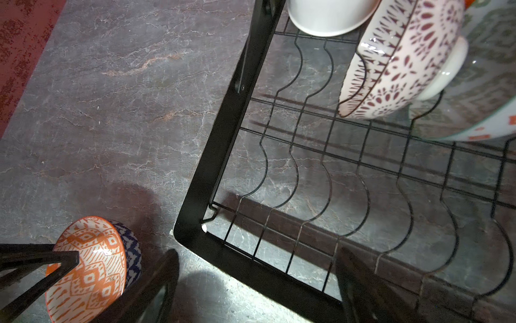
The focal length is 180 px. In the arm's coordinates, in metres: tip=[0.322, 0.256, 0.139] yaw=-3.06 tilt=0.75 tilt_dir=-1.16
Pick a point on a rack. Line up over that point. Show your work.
Rack: pixel (244, 224)
Going straight down, the gripper lands at: (281, 231)
Error right in the image ≈ -0.048 m
Error up in the image ≈ 0.003 m
Image right, in the arm's axes = (cos(yaw), sin(yaw)) = (cos(-3.06), sin(-3.06)) = (-0.997, -0.082)
Image up, in the arm's axes = (-sin(yaw), cos(yaw)) = (0.082, -0.997)
Move = error right * image right + error up * image up = -0.048 * (-0.997, -0.082) + 0.003 * (0.082, -0.997) = (0.048, 0.001) m
New position = tip + move = (0.322, 0.256) + (0.048, 0.001) = (0.370, 0.257) m
Distance to move = sqrt(0.048^2 + 0.001^2) = 0.048 m
Lined up before moving (within 0.02 m)? 0.048 >= 0.02, so no
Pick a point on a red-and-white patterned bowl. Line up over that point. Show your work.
Red-and-white patterned bowl: pixel (409, 38)
Going straight down, the gripper lands at: (281, 231)
Error right in the image ≈ 0.094 m
Error up in the image ≈ 0.117 m
Image right, in the arm's axes = (cos(yaw), sin(yaw)) = (cos(-3.06), sin(-3.06)) = (-0.997, -0.082)
Image up, in the arm's axes = (-sin(yaw), cos(yaw)) = (0.082, -0.997)
Move = error right * image right + error up * image up = 0.094 * (-0.997, -0.082) + 0.117 * (0.082, -0.997) = (-0.084, -0.124) m
New position = tip + move = (0.322, 0.256) + (-0.084, -0.124) = (0.238, 0.132) m
Distance to move = sqrt((-0.084)^2 + (-0.124)^2) = 0.150 m
Lined up before moving (within 0.02 m)? 0.150 >= 0.02, so no
